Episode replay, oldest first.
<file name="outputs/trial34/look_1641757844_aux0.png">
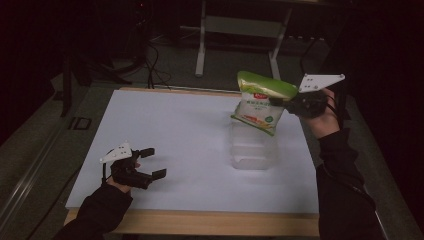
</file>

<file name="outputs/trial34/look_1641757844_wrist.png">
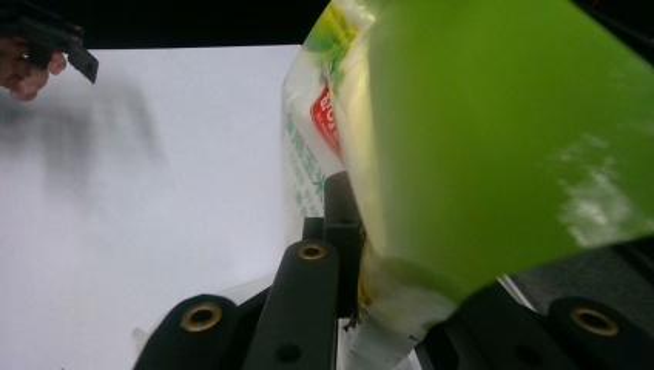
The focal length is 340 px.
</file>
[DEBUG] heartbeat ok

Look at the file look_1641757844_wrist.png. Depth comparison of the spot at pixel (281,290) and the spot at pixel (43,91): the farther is the spot at pixel (43,91).
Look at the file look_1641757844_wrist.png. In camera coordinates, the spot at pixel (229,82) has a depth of 58.3 centimetres.
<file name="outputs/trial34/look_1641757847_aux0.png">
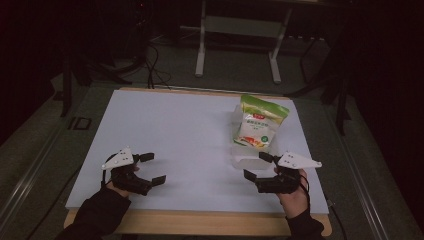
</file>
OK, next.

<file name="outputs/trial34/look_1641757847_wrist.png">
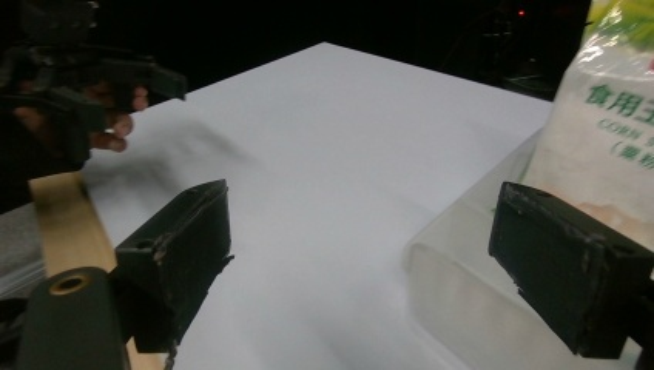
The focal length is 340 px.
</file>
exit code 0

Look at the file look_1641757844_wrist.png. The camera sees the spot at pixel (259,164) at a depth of 47.4 centimetres.
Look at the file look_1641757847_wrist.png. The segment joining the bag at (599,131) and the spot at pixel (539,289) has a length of 14.9 centimetres.
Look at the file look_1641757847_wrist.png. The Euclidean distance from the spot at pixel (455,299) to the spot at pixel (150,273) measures 14.5 centimetres.
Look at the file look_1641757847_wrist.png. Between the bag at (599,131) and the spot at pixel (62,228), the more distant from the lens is the spot at pixel (62,228).
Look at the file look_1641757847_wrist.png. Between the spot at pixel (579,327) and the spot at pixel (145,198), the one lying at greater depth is the spot at pixel (145,198).
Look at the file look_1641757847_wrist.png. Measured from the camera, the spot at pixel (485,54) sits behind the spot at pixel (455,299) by 151.0 centimetres.
